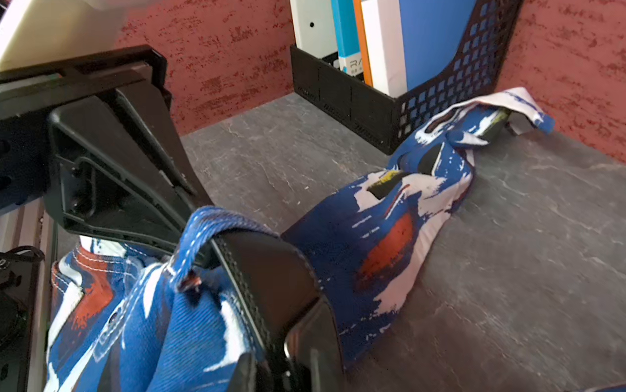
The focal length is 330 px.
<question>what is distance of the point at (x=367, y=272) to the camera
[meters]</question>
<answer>0.347 m.</answer>
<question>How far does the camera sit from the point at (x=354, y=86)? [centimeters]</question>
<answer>50.3 cm.</answer>
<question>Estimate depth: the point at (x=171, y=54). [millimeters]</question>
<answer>545 mm.</answer>
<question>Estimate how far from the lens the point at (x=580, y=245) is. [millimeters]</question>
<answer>400 mm.</answer>
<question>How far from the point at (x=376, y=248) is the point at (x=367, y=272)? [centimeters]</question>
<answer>2.7 cm.</answer>
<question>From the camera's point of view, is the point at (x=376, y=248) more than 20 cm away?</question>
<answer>Yes.</answer>
